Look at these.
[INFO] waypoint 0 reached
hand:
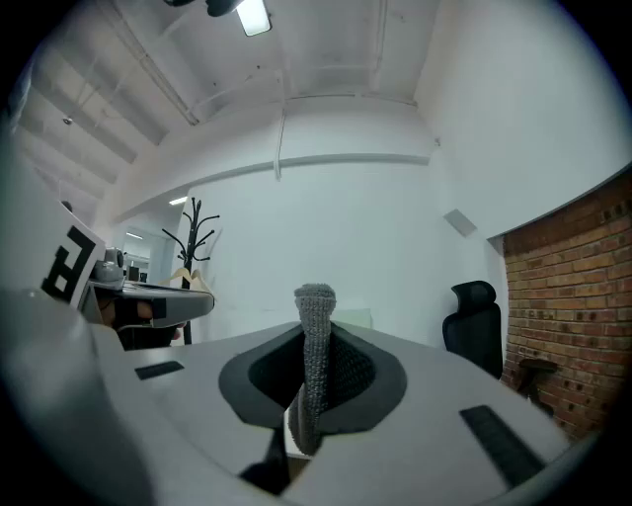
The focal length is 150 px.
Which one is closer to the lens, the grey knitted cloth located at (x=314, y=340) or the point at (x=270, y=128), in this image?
The grey knitted cloth located at (x=314, y=340).
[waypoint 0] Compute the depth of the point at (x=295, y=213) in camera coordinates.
About 1.052 meters.
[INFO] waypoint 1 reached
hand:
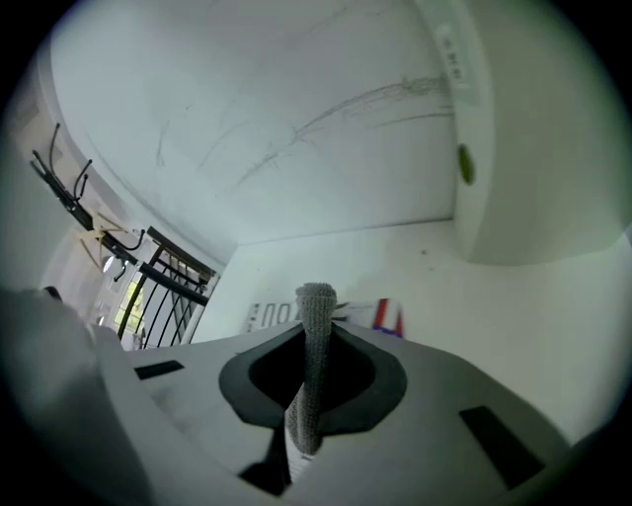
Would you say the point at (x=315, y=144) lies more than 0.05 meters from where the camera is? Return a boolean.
True
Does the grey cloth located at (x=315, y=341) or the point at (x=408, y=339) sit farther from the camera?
The point at (x=408, y=339).
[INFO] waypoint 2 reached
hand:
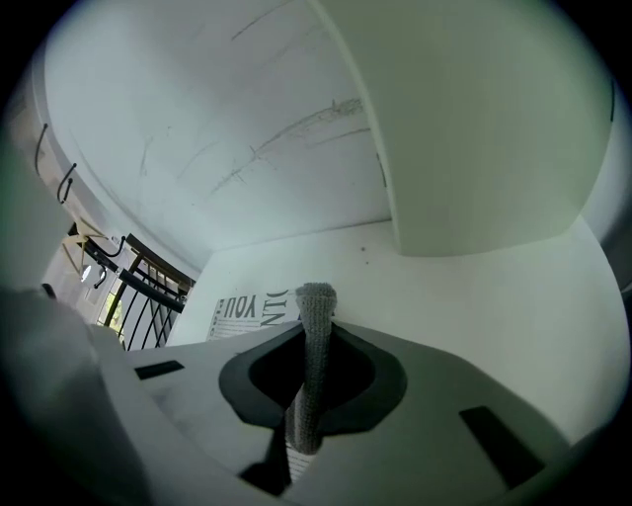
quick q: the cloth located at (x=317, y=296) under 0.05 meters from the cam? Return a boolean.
False
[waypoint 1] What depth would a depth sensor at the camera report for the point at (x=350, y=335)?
About 0.080 meters.
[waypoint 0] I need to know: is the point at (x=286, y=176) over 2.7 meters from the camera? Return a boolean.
False
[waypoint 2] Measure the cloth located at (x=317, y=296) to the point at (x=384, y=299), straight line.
About 0.081 meters.
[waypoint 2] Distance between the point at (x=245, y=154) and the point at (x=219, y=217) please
About 0.164 meters.
